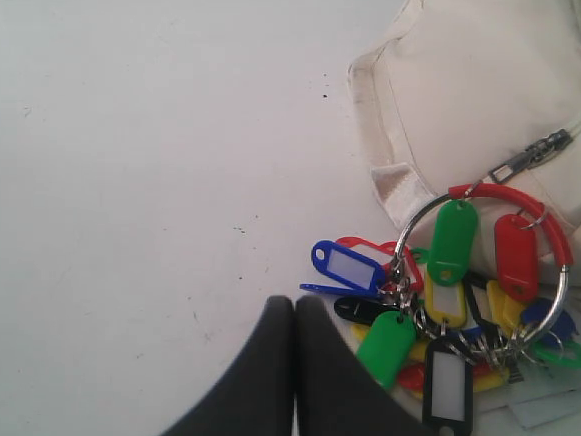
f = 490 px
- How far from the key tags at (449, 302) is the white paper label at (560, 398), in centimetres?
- 6.5 cm
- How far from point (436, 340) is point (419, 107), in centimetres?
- 15.4 cm
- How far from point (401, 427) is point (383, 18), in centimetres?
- 56.3 cm
